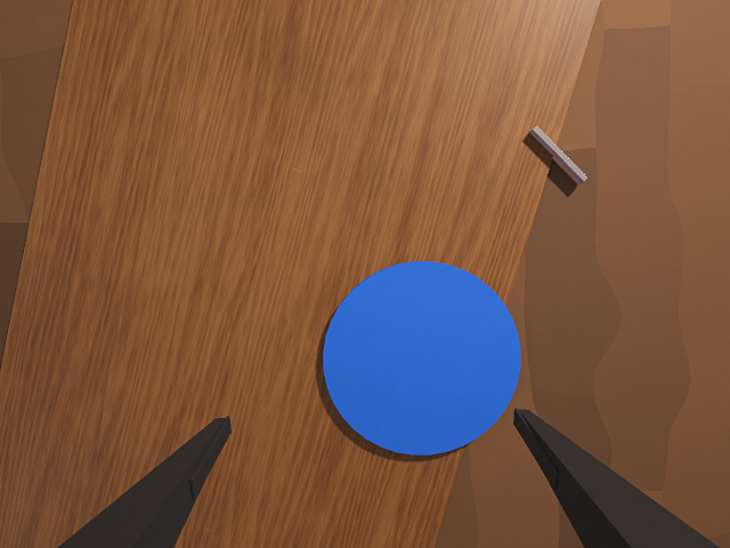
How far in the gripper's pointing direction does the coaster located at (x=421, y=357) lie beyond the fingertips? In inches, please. 2.9 inches.
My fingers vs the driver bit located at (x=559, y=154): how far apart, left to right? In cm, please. Right by 9.1 centimetres.
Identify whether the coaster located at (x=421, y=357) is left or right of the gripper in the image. Right.
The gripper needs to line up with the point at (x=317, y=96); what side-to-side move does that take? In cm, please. Left by 2.5 centimetres.
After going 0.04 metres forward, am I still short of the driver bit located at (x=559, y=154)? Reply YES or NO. YES.
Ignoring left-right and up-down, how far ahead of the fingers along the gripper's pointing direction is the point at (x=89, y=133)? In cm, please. 9.1 centimetres.
